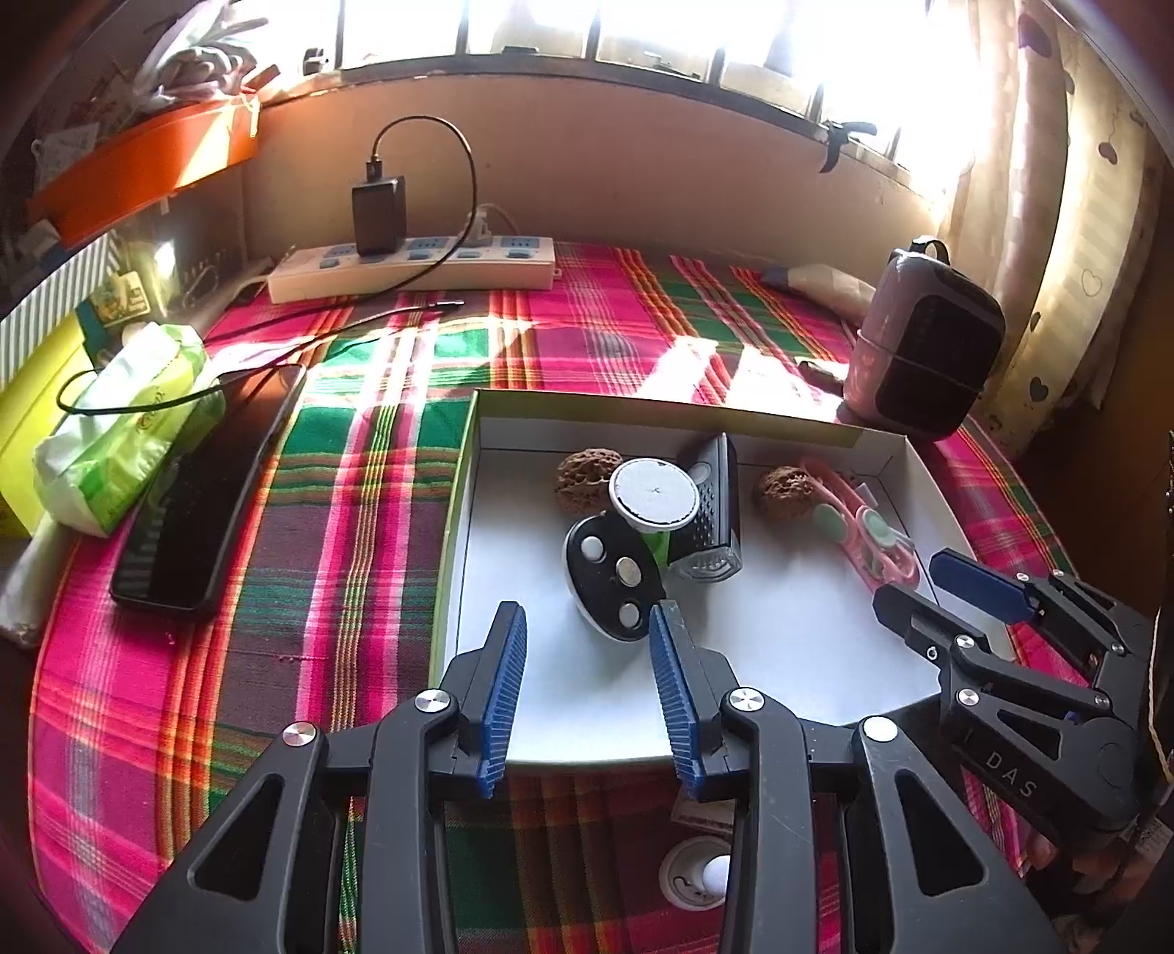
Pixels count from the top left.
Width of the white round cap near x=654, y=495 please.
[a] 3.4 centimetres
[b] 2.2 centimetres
[a]

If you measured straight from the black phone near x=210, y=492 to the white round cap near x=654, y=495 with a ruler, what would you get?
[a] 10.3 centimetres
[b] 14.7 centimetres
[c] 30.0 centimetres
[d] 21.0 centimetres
[d]

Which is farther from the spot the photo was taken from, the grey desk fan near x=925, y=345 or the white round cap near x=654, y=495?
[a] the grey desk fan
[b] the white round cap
[a]

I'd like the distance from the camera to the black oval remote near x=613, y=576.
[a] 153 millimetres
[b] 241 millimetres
[a]

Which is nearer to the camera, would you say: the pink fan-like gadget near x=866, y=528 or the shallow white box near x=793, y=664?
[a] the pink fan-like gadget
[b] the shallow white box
[b]

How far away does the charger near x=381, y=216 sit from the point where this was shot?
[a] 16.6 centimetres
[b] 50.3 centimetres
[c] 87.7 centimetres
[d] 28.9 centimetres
[d]

